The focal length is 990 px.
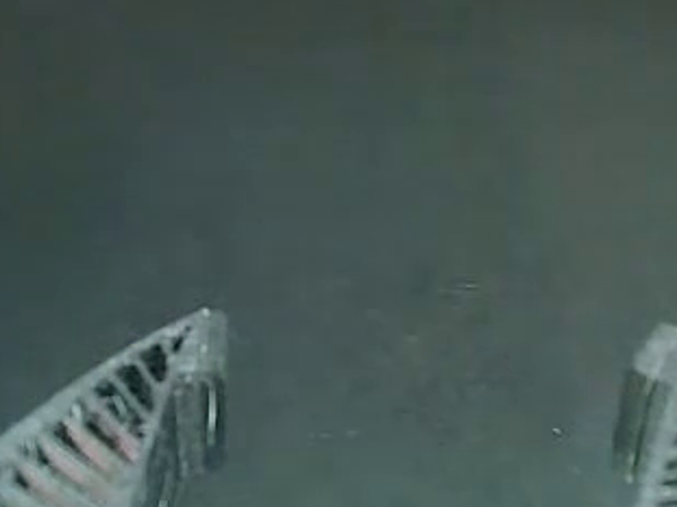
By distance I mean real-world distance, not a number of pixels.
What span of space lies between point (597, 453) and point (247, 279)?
105 mm

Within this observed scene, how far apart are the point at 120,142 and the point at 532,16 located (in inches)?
5.10

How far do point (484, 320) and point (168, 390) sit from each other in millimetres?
172

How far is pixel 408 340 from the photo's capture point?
28.0 centimetres

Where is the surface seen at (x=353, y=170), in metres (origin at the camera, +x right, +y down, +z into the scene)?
(0.005, -0.024, 0.291)

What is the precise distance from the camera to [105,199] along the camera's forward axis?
0.29m

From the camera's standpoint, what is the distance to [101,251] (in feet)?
0.94

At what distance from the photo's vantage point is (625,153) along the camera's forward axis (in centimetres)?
28.9

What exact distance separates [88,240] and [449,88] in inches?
4.59

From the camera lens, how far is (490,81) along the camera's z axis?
0.29 meters

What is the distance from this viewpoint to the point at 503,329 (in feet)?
0.92

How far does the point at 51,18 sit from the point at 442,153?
0.430 ft

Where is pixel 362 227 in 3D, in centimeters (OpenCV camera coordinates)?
(0.7, -0.8, 28.7)

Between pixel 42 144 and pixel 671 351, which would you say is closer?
pixel 671 351

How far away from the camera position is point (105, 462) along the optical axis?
0.10 metres

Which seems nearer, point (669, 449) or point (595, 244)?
point (669, 449)

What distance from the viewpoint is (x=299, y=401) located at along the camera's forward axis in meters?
0.28

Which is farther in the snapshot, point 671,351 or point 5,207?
point 5,207

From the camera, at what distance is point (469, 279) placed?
283 millimetres

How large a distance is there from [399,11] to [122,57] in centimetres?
8.7

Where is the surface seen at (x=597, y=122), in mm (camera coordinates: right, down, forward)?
(74, -38, 291)
